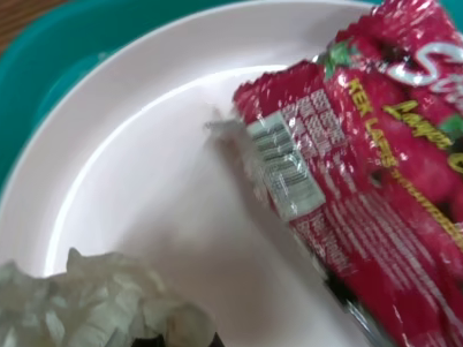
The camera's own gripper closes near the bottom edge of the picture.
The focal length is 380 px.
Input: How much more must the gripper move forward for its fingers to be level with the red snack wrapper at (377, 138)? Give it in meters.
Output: 0.031 m
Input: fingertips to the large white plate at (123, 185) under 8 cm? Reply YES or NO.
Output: YES
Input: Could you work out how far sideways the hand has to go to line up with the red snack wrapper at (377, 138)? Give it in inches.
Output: right: 2.2 in
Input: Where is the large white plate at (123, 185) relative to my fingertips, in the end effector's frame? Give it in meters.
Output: left: 0.019 m / up: 0.021 m / forward: 0.052 m
